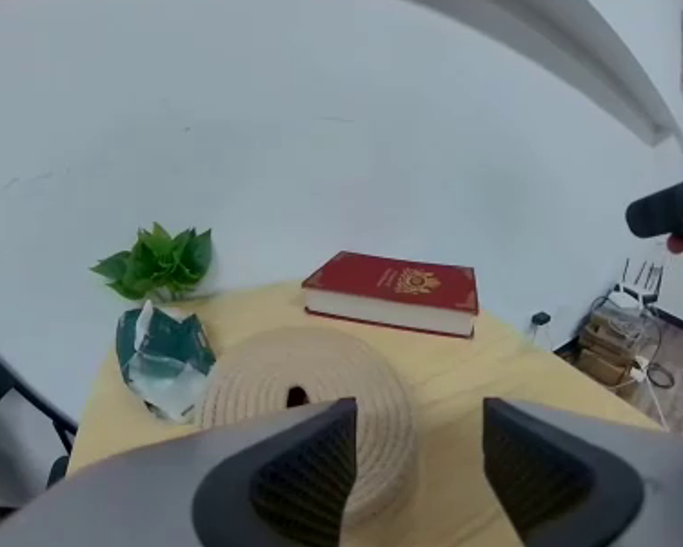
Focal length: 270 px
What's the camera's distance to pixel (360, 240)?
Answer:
59.4cm
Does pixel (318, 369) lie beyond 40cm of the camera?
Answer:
Nope
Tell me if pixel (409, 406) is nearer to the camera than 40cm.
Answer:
Yep
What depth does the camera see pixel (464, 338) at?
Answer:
37.6cm
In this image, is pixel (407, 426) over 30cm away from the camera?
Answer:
Nope
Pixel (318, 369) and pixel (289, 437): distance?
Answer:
17.3cm
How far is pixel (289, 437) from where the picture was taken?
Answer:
8.3cm
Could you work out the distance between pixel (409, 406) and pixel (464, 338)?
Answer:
22.0cm
